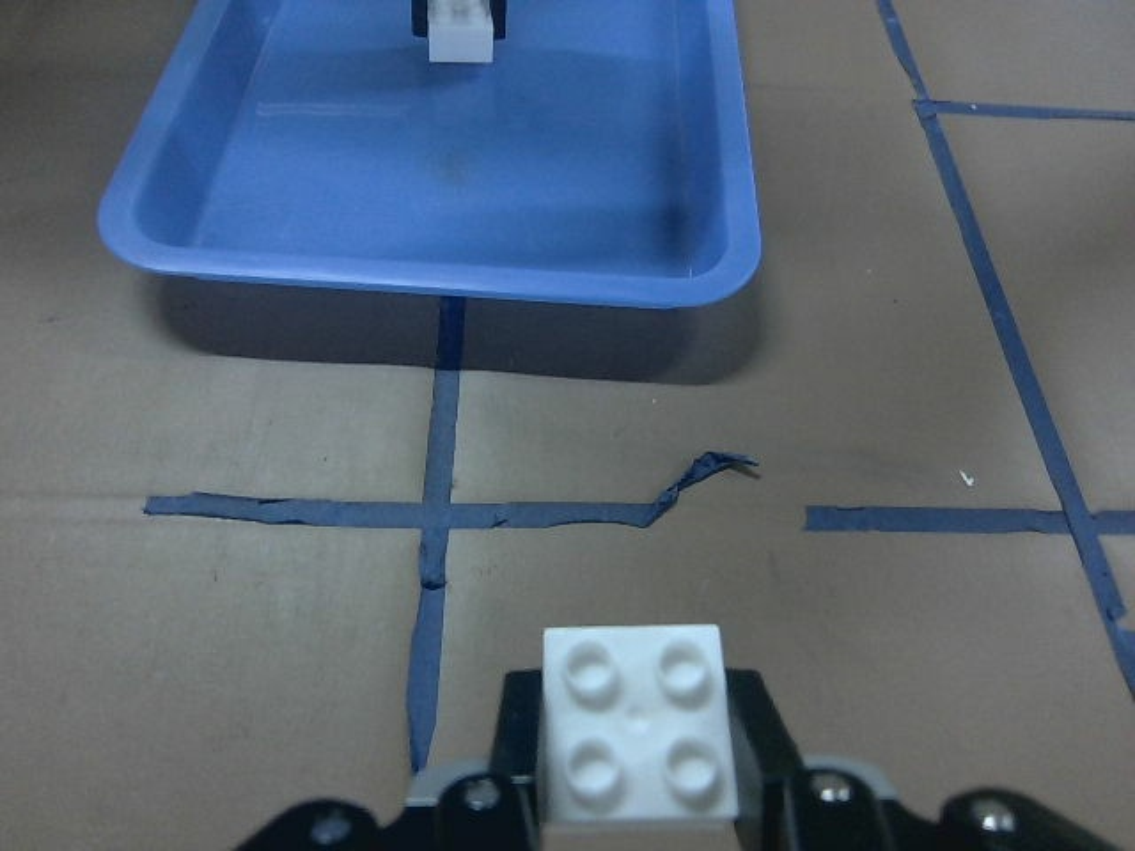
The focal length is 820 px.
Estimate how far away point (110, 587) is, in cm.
27.4
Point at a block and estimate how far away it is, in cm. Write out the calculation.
Pixel: (635, 704)
Endpoints: (542, 726), (728, 722)
Apparent size = √((728 - 542)² + (726 - 722)²) = 186 px
Real size ≈ 3.1 cm
Distance = focal length × real size / apparent size = 820 × 3.1 / 186 = 13.7 cm
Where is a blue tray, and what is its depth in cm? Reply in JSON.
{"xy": [573, 169], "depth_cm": 39.7}
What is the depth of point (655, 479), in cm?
30.8
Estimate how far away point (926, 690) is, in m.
0.27
